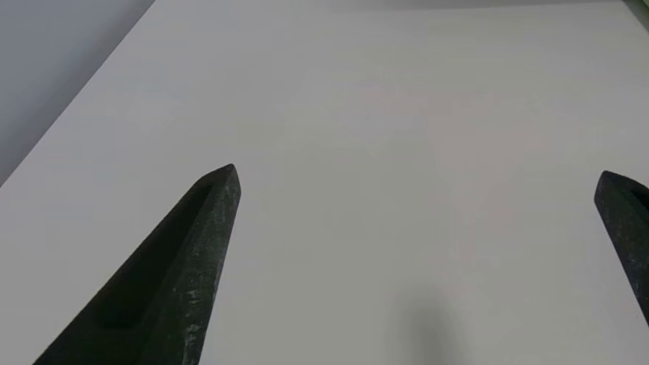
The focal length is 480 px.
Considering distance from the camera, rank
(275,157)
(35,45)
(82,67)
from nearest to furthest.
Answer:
(275,157) → (35,45) → (82,67)

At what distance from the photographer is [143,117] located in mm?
333

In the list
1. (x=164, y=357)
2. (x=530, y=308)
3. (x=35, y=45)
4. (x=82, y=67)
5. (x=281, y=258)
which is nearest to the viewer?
(x=164, y=357)

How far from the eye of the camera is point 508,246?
8.37 inches

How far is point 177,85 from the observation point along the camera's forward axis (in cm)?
35.8

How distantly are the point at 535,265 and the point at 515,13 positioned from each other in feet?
0.843

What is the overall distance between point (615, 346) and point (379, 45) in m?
0.266

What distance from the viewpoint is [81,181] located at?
0.953ft

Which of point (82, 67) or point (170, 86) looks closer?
point (170, 86)

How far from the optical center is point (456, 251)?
21.5 centimetres

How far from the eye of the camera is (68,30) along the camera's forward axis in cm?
38.4

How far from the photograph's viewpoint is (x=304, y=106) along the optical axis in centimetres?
31.9

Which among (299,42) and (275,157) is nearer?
(275,157)

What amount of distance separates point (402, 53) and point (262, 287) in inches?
8.49

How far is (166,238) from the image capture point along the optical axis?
9.5 cm

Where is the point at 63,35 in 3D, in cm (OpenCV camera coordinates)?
(-19.1, -10.8, 37.9)

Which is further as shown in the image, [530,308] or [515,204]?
[515,204]

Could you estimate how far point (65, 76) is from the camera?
1.251ft

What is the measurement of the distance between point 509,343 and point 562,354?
0.020 metres

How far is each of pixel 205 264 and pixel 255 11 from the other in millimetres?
377

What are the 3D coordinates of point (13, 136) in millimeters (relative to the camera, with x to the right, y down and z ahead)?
(-198, -29, 333)

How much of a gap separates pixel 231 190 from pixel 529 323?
0.439 feet

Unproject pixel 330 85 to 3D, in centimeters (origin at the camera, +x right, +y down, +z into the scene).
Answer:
(0.5, -6.6, 33.3)
